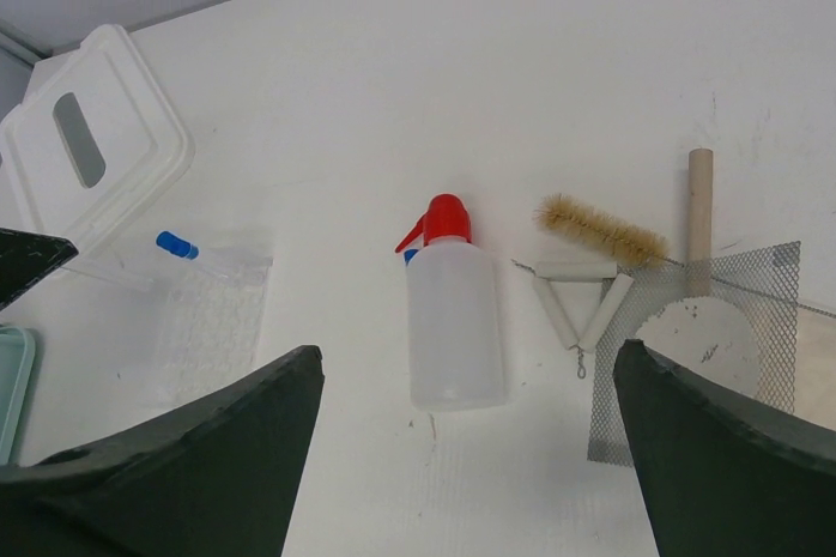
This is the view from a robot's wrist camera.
[request] If you swept your gaze across the photo from one side edge to the other, which edge, left or right, should you start from to reach the wooden handle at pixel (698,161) as early as possible?
[reply] Right.
[request] Gripper shoves the wooden handle sideways, camera view: which way does it go, left or right?
[reply] Right.
